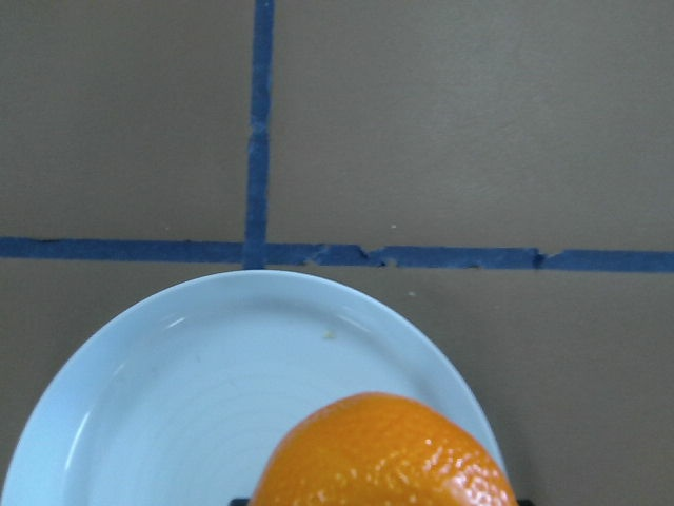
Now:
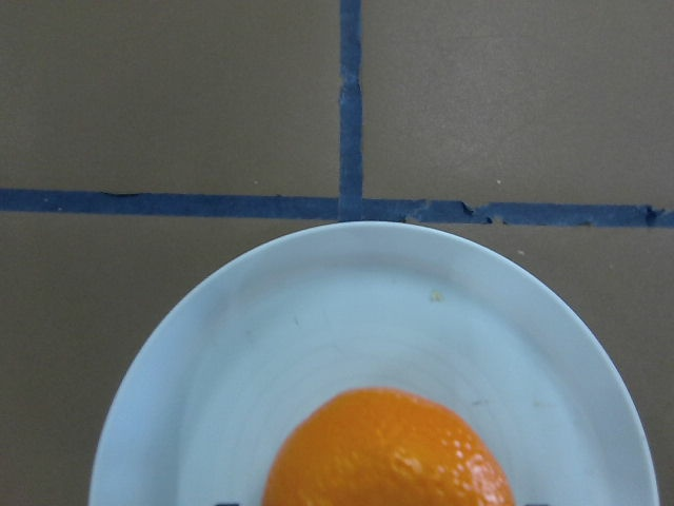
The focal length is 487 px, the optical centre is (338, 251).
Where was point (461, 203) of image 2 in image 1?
[358, 247]
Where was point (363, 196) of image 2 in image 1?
[267, 241]
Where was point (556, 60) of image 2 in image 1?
[455, 108]
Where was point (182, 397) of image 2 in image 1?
[89, 431]
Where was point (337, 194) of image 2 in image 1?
[242, 239]
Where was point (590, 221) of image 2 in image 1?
[478, 264]
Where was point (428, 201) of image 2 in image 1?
[326, 245]
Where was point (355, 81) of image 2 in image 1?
[263, 130]
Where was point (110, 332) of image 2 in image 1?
[30, 369]
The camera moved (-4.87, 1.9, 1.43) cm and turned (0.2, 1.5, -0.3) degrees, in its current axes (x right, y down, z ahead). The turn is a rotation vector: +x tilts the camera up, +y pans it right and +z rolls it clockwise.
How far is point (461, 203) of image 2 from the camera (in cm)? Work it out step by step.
In image 1: (358, 247)
Lens distortion: small
Without the rotation = (358, 247) rotated by (-0.2, -1.5, 0.3) degrees = (345, 249)
Parallax in x = 345 - 461 = -116 px
Pixels from centre = 345 - 338 = 7 px
Depth = (focal length × move right - pixels from centre × move ahead) / parallax = (487 × (-4.87) - 7 × 1.43) / (-116) = (-2371.69 - 10.01) / (-116) = -2381.7 / (-116) = 20.5 cm
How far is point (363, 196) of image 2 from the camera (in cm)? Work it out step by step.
In image 1: (267, 241)
Lens distortion: small
Without the rotation = (267, 241) rotated by (-0.2, -1.5, 0.3) degrees = (254, 242)
Parallax in x = 254 - 363 = -109 px
Pixels from centre = 254 - 338 = -84 px
Depth = (focal length × move right - pixels from centre × move ahead) / parallax = (487 × (-4.87) - (-84) × 1.43) / (-109) = (-2371.69 - (-120.12)) / (-109) = -2251.57 / (-109) = 20.7 cm
